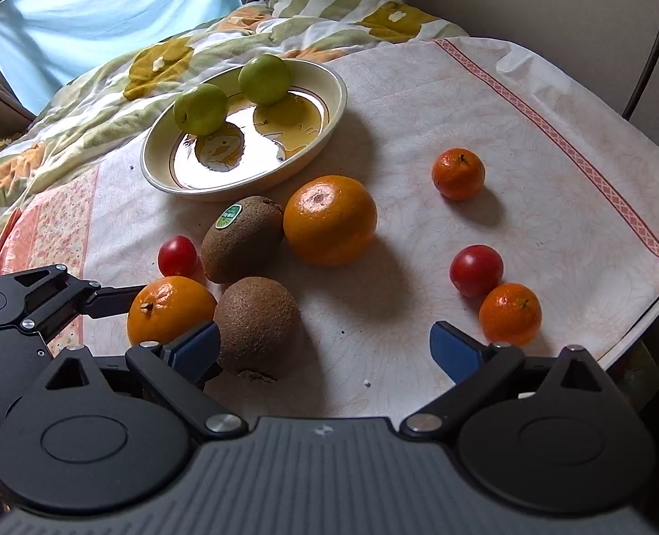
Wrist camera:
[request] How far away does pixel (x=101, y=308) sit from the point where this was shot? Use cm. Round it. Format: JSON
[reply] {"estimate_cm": 17}
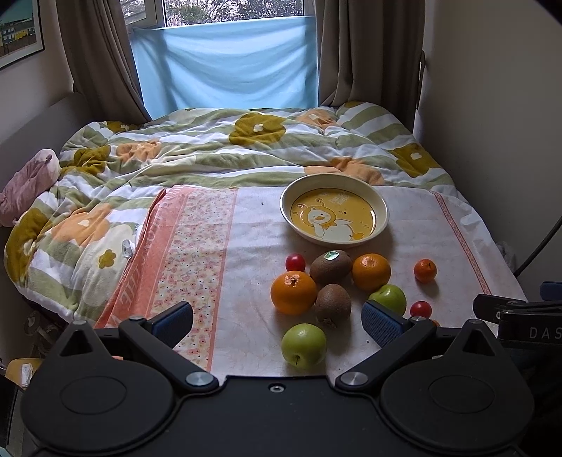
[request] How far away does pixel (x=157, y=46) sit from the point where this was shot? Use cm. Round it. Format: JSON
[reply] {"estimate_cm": 117}
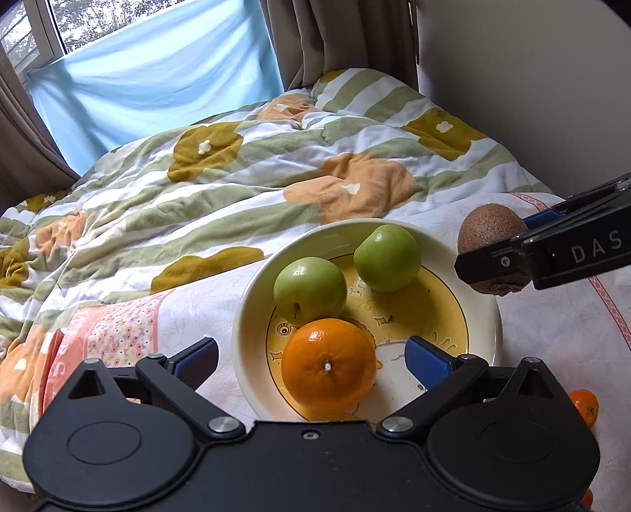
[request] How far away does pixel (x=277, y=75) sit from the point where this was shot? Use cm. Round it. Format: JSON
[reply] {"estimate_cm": 113}
